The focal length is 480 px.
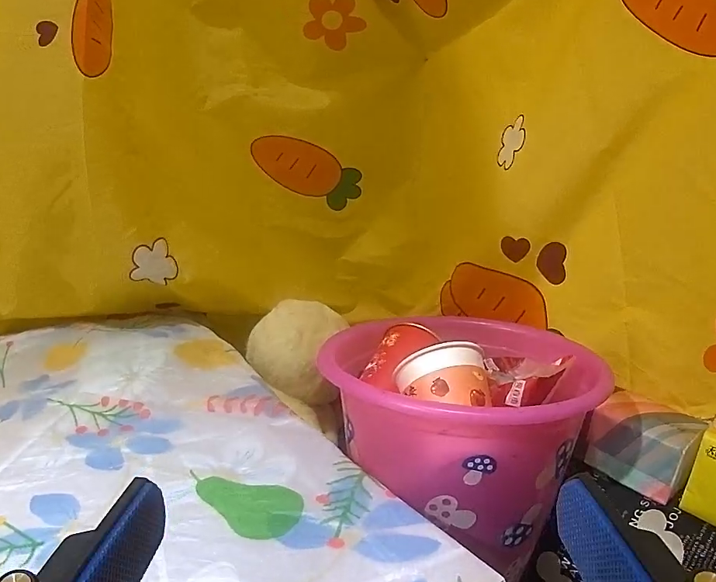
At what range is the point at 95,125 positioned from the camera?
0.463 m

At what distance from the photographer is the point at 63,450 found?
0.340 meters

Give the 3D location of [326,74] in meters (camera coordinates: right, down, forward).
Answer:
(-0.044, -0.313, 0.641)

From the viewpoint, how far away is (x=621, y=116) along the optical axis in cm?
43.1

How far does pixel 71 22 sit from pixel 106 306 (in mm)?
368

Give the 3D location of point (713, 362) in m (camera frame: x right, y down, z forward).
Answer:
(0.354, 0.059, 0.378)

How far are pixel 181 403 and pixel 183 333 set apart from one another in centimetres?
15.8

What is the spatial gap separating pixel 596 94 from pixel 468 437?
400mm

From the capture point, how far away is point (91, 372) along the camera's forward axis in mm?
473

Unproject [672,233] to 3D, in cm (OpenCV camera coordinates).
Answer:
(31.8, -6.9, 41.0)

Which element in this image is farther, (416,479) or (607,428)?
(607,428)

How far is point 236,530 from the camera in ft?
0.902

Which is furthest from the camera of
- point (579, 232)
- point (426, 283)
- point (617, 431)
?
point (426, 283)

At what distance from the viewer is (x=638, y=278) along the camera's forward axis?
454 mm

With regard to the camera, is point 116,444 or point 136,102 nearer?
point 116,444

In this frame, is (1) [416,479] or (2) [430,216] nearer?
(1) [416,479]

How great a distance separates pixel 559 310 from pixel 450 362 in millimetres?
287

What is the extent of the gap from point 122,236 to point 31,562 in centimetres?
39.6

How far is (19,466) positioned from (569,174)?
0.619 metres

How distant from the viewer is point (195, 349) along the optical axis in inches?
21.23

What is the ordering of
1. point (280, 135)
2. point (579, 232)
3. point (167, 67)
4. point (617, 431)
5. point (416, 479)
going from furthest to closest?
point (280, 135) → point (167, 67) → point (579, 232) → point (617, 431) → point (416, 479)

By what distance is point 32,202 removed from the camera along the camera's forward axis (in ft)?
1.551

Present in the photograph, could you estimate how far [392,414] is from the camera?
1.002 ft
